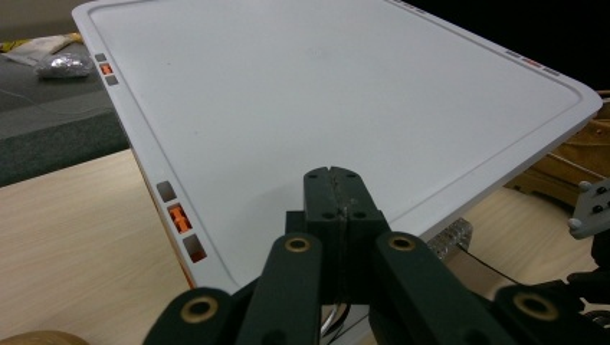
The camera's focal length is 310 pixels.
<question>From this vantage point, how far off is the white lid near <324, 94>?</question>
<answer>~0.168 meters</answer>
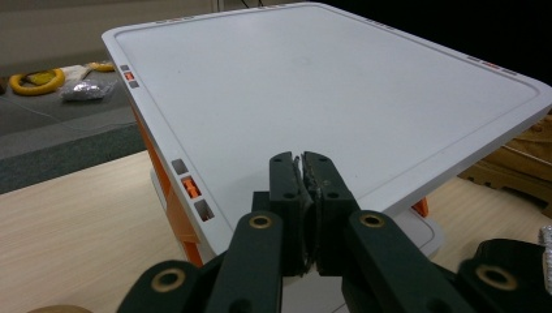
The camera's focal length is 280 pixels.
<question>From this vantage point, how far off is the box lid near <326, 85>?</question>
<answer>~0.186 meters</answer>
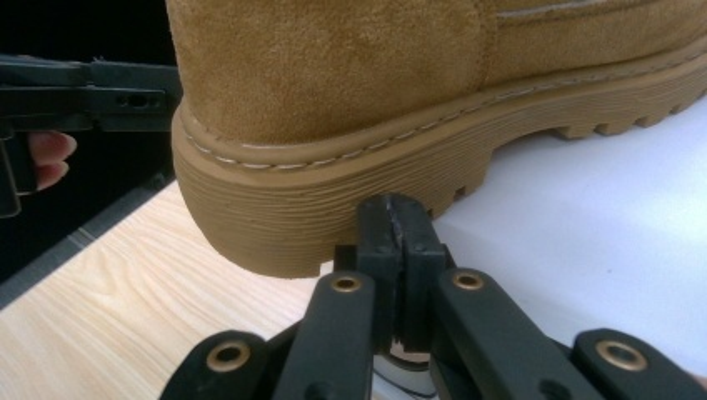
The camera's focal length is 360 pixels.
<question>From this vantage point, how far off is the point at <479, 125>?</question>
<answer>~0.111 meters</answer>
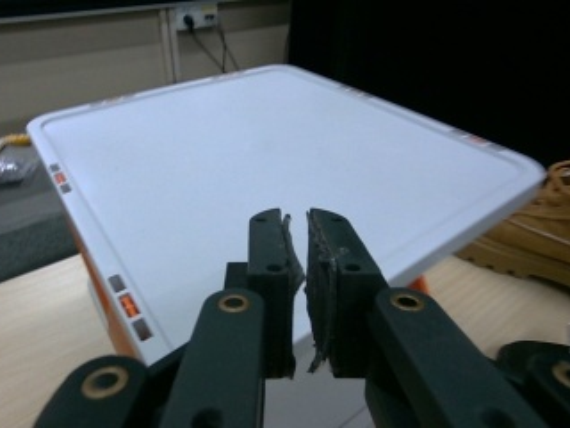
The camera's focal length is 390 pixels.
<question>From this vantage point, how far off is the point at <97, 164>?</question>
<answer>~0.225 meters</answer>
